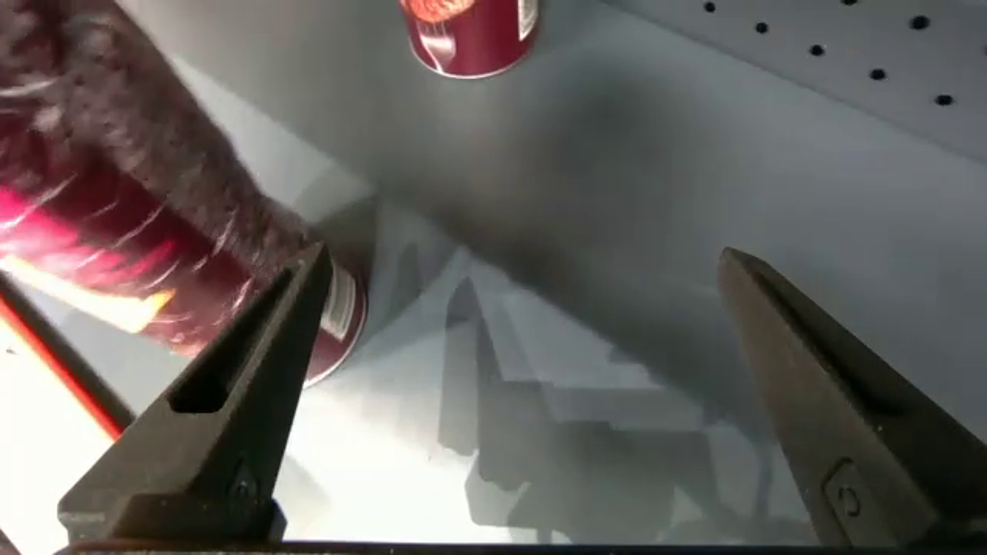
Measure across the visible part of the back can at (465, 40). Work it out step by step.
Physical span ≈ 6.3 cm
Opposite edges: (410, 40), (532, 40)
Apparent span = 532 - 410 = 122 px
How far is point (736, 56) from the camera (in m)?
0.251
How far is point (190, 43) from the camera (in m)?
0.311
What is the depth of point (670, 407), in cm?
19.6
